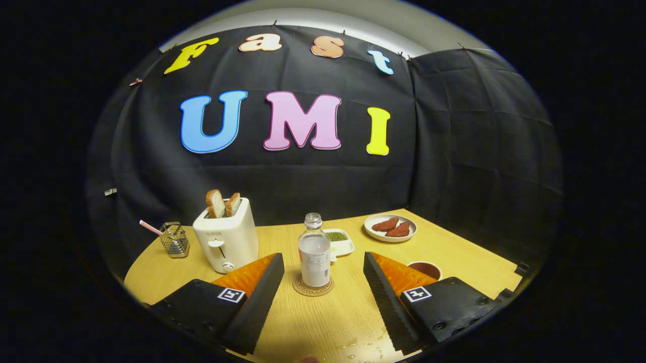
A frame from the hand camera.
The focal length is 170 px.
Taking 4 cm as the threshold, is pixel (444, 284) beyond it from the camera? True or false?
True
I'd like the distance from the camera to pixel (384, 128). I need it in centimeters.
84.3 cm
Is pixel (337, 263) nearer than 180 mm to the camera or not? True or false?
False
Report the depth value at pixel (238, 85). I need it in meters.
0.502 m
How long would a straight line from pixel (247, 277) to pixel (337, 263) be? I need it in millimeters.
345 mm
